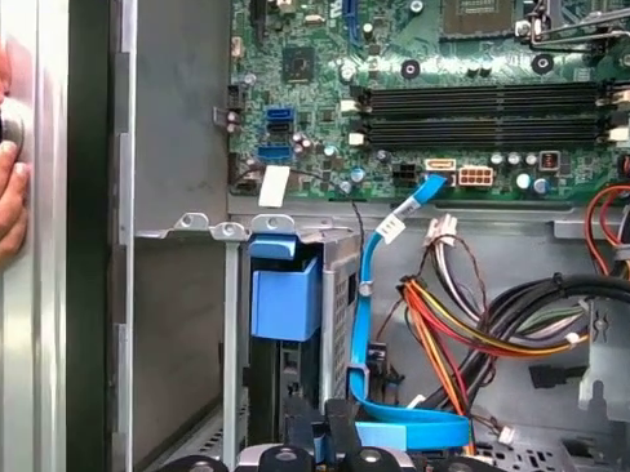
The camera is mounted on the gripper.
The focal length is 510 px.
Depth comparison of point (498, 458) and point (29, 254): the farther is point (29, 254).
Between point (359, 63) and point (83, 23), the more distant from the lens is point (359, 63).
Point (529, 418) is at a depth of 32.9 centimeters.
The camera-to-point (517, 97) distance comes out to 30.3 centimeters.
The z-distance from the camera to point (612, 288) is 25.0 centimeters.
